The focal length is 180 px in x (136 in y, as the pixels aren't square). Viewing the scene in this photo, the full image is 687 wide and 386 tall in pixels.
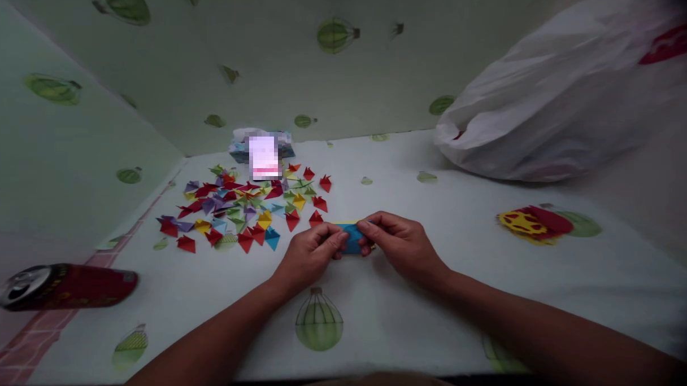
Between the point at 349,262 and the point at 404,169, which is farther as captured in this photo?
the point at 404,169

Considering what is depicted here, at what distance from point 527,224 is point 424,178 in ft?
0.624

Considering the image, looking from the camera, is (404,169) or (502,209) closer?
(502,209)

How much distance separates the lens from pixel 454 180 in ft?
1.408

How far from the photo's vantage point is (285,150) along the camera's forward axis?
1.535 ft

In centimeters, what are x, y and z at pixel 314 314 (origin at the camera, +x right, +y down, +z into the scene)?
(-4.0, 22.1, 23.2)

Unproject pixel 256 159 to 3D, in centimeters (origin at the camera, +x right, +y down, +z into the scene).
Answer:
(-22.7, -11.7, 43.3)

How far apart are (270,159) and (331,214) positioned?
0.253 meters

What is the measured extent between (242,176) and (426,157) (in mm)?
492

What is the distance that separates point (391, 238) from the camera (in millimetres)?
221

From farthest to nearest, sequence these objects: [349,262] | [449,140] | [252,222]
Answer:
1. [449,140]
2. [252,222]
3. [349,262]

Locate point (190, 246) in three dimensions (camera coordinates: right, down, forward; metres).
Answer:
(-0.296, 0.138, 0.296)

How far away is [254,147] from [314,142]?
19.5cm

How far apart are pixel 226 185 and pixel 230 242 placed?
209 millimetres

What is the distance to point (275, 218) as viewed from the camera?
34.9 centimetres

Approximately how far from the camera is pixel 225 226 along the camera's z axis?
332 mm

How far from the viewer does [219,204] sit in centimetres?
36.0

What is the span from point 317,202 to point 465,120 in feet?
1.163

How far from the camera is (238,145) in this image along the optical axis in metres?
0.457

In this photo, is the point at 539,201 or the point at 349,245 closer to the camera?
the point at 349,245

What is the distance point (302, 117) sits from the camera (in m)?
0.499

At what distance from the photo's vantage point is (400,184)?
42.4 centimetres

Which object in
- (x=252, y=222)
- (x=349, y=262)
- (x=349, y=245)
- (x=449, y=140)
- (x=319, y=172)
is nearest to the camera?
(x=349, y=245)
